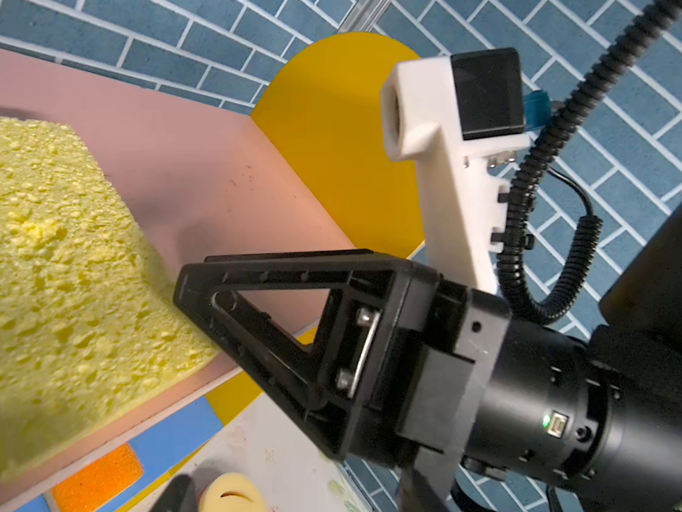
**Please verify whether the lens is less than 67 millimetres from pixel (420, 165). Return a boolean.**
False

**Please verify whether the lens is less than 40 millimetres from pixel (64, 416). Return a boolean.**
False

**Please verify whether the lens is less than 200 millimetres from pixel (159, 129). Return a boolean.**
False

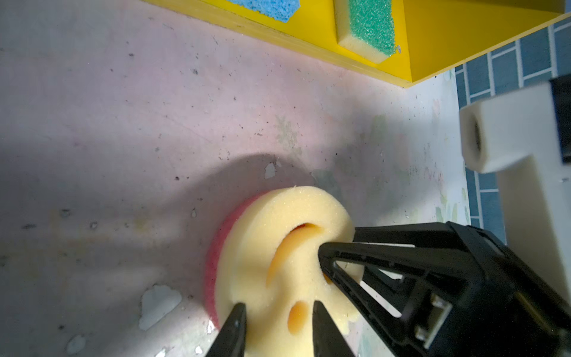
**Please verify whether the lens is less than 440 millimetres from pixel (358, 200). Return a boolean.**
True

**Please verify whether the lens is less than 50 millimetres from pixel (77, 89). Return a boolean.**
False

**Please verify whether the lens is less than 200 millimetres from pixel (94, 186). Return a boolean.**
True

